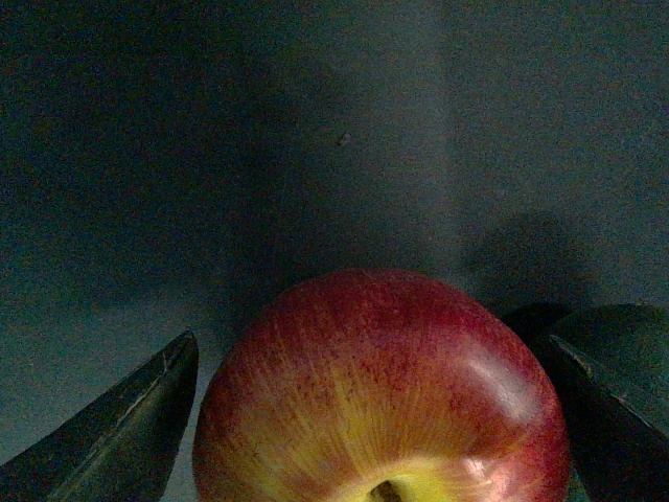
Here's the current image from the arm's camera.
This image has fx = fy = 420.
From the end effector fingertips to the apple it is 3.0 cm.
